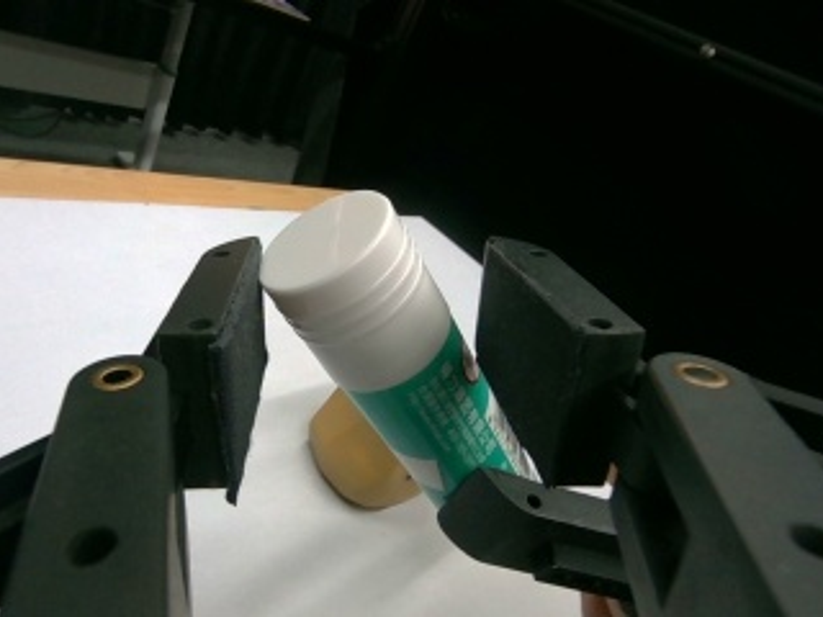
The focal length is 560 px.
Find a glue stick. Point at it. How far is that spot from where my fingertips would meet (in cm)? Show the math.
Where the fingertips would meet: at (383, 318), depth ≈ 11.2 cm
Glue stick: at (348, 281), depth ≈ 9.5 cm
Forward = object depth - fingertip depth = 9.5 - 11.2 = -1.7 cm
Right of the fingertips ≈ -0.7 cm
Down from the fingertips ≈ -0.7 cm
Total distance = √(forward² + right² + down²) = √((-1.7)² + (-0.7)² + (-0.7)²) = 2.0 cm
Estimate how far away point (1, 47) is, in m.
1.477
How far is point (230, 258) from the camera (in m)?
0.102
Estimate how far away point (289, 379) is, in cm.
36.9
